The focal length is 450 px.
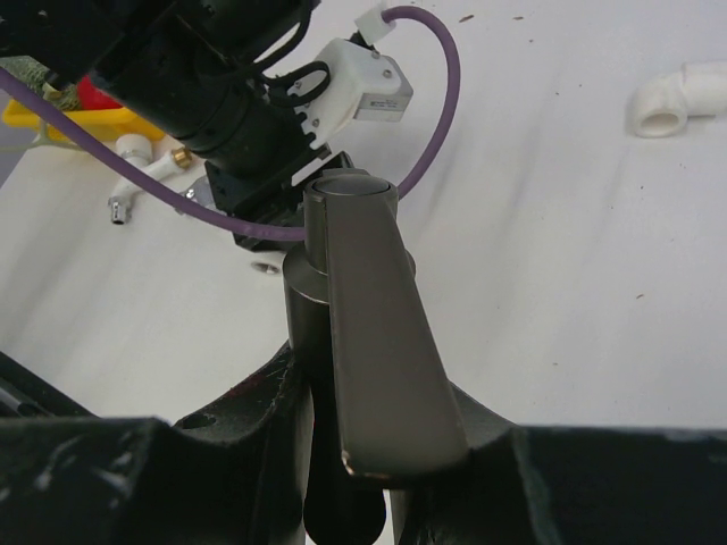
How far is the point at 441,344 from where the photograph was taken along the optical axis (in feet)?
1.099

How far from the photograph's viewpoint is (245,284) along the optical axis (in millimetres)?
419

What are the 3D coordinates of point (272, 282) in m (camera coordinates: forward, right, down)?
(0.410, -0.084, 0.006)

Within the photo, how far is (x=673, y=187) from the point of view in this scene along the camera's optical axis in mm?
321

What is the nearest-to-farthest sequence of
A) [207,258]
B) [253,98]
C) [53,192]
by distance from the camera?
1. [253,98]
2. [207,258]
3. [53,192]

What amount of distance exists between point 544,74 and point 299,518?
41.7 cm

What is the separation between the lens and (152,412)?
401mm

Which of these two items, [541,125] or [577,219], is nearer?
[577,219]

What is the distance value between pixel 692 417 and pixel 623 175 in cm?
17.7

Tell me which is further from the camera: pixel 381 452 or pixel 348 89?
pixel 348 89

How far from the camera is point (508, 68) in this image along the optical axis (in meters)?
0.410

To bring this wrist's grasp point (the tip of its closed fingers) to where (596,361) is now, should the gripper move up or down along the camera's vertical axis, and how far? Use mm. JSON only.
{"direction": "down", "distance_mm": 37}

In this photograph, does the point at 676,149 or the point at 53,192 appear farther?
the point at 53,192

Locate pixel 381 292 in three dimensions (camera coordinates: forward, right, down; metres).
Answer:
(0.066, 0.003, 0.002)

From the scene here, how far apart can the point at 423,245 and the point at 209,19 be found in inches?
8.83

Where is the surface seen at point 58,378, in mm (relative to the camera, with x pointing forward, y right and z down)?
(456, -316, 106)

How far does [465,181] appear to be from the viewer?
0.381 meters

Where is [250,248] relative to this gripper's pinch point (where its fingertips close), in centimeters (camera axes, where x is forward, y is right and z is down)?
(17.5, -7.9, -4.1)

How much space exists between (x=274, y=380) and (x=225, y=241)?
377 millimetres

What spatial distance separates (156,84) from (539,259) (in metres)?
0.275

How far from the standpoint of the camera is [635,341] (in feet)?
0.958

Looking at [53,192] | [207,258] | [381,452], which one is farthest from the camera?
[53,192]

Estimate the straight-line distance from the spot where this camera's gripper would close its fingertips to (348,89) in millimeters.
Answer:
182

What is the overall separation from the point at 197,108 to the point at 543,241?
256mm

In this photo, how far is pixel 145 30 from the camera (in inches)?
8.13

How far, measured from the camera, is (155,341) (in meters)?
0.431

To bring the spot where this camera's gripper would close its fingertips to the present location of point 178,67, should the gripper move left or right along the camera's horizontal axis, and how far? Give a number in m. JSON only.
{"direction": "left", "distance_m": 0.090}
